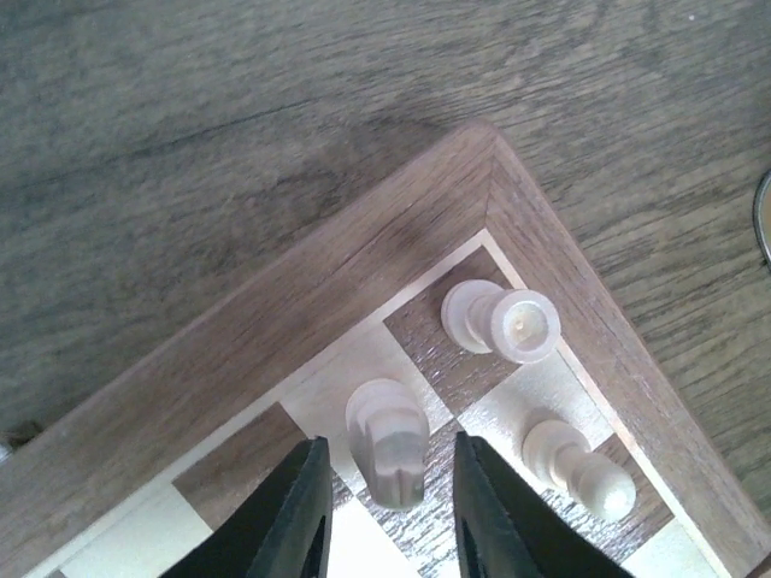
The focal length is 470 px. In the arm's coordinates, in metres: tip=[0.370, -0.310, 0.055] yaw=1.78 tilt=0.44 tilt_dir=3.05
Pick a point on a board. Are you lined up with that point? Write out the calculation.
Board: at (127, 484)
Spot straight below the gripper: (393, 465)
Gap right in the image ≈ -0.058 m
Gap up in the image ≈ -0.008 m
Image right, in the arm's axes = (cos(yaw), sin(yaw)) = (cos(1.78), sin(1.78)) = (-0.208, 0.978)
Image up, in the arm's axes = (-sin(yaw), cos(yaw)) = (-0.978, -0.208)
Move = gap right · image right + gap up · image up = -0.058 · (-0.208, 0.978) + (-0.008) · (-0.978, -0.208) = (0.020, -0.055) m
New position = tip + move = (0.370, -0.310) + (0.020, -0.055) = (0.390, -0.365) m
Length of the move = √(0.020² + (-0.055)²) = 0.059 m
Lined up (within 0.02 m)? 0.059 ≥ 0.02, so no
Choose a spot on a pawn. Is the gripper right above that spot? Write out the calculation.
Pawn: at (558, 454)
Spot straight below the gripper: (393, 465)
Gap right in the image ≈ 0.039 m
Gap up in the image ≈ -0.002 m
Image right, in the arm's axes = (cos(yaw), sin(yaw)) = (cos(1.78), sin(1.78)) = (-0.208, 0.978)
Image up, in the arm's axes = (-sin(yaw), cos(yaw)) = (-0.978, -0.208)
Move = gap right · image right + gap up · image up = 0.039 · (-0.208, 0.978) + (-0.002) · (-0.978, -0.208) = (-0.006, 0.039) m
New position = tip + move = (0.370, -0.310) + (-0.006, 0.039) = (0.364, -0.271) m
Length of the move = √((-0.006)² + 0.039²) = 0.039 m
Lined up (within 0.02 m)? 0.039 ≥ 0.02, so no
